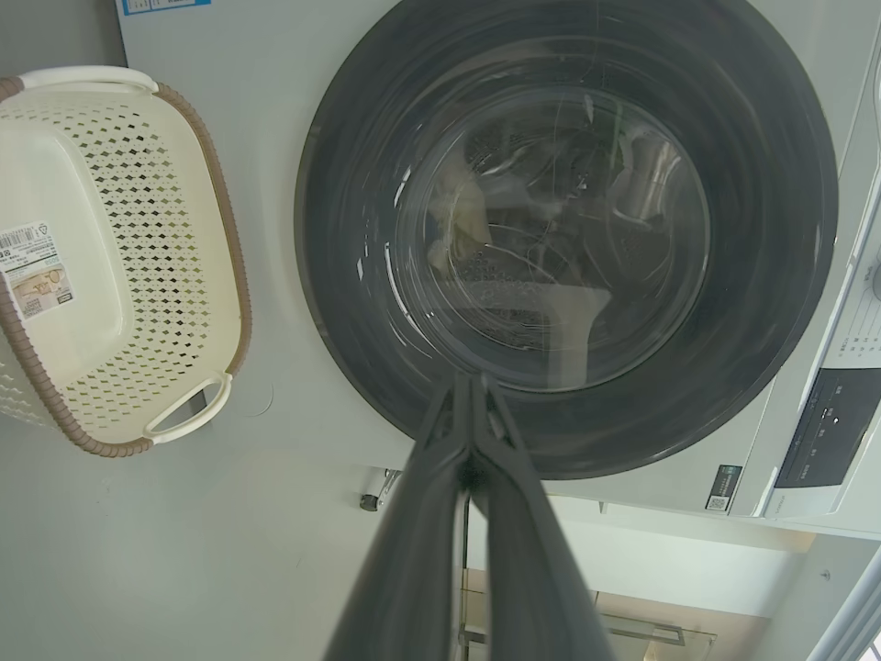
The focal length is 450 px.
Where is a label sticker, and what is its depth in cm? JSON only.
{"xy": [31, 267], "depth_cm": 39.6}
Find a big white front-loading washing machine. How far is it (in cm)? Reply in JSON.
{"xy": [610, 200], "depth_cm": 42.2}
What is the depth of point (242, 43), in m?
0.407
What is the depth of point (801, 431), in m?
0.425
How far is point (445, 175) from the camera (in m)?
0.442
